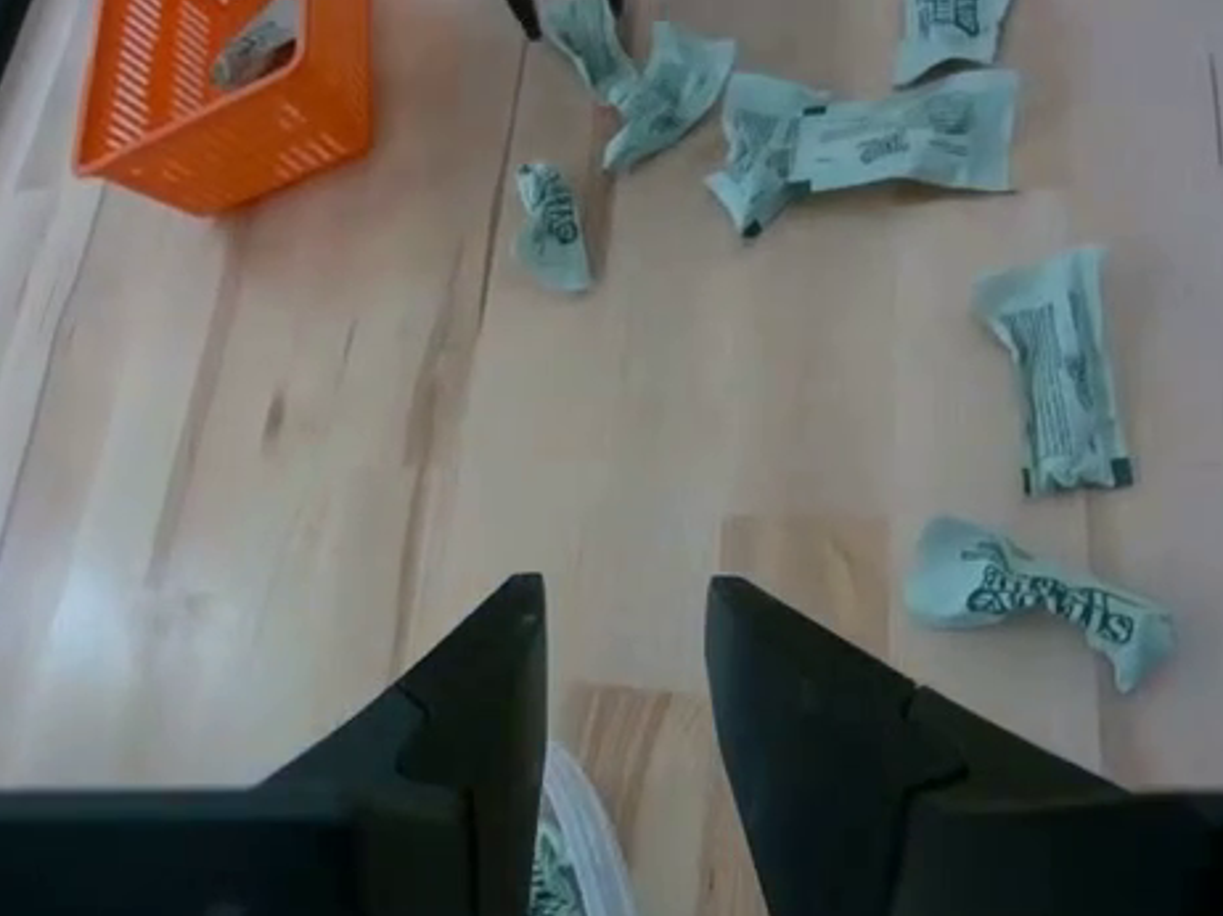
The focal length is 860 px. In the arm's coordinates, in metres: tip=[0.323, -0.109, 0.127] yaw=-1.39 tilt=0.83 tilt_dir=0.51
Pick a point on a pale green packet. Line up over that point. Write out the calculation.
Pale green packet: at (980, 578)
Where the gripper would land: (758, 729)
Error right in the picture ~ 0.055 m
Error up in the picture ~ 0.029 m
Picture right, in the arm's axes = (cos(yaw), sin(yaw)) = (cos(-1.39), sin(-1.39)) = (0.180, -0.984)
Picture up, in the arm's axes = (-sin(yaw), cos(yaw)) = (0.984, 0.180)
Move = error right * picture right + error up * picture up = 0.055 * (0.180, -0.984) + 0.029 * (0.984, 0.180) = (0.038, -0.049) m
Target = tip + move = (0.323, -0.109) + (0.038, -0.049) = (0.361, -0.158) m
Distance to move = sqrt(0.038**2 + (-0.049)**2) = 0.062 m
Lined up before the move (within 0.02 m)? 0.062 >= 0.02, so no
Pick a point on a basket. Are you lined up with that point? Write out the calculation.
Basket: at (205, 146)
Where the gripper would land: (758, 729)
Error right in the picture ~ -0.180 m
Error up in the picture ~ 0.217 m
Picture right, in the arm's axes = (cos(yaw), sin(yaw)) = (cos(-1.39), sin(-1.39)) = (0.180, -0.984)
Picture up, in the arm's axes = (-sin(yaw), cos(yaw)) = (0.984, 0.180)
Move = error right * picture right + error up * picture up = -0.180 * (0.180, -0.984) + 0.217 * (0.984, 0.180) = (0.181, 0.216) m
Target = tip + move = (0.323, -0.109) + (0.181, 0.216) = (0.504, 0.107) m
Distance to move = sqrt(0.181**2 + 0.216**2) = 0.282 m
Lined up (within 0.02 m)? 0.282 >= 0.02, so no
